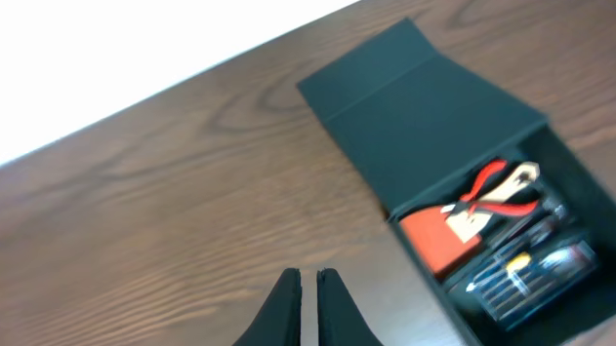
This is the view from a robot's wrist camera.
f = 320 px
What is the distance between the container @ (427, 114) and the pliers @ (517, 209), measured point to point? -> about 15.3 centimeters
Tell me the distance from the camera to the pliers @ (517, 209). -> about 36.4 centimeters
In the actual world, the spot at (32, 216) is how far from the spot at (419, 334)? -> about 58.5 centimeters
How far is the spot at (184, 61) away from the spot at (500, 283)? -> about 51.7 centimeters
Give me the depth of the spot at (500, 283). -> about 36.4 centimeters
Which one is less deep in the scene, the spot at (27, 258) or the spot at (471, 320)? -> the spot at (471, 320)
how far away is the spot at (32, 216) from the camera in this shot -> about 49.0 centimeters
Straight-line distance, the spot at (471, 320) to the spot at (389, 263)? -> about 10.9 centimeters
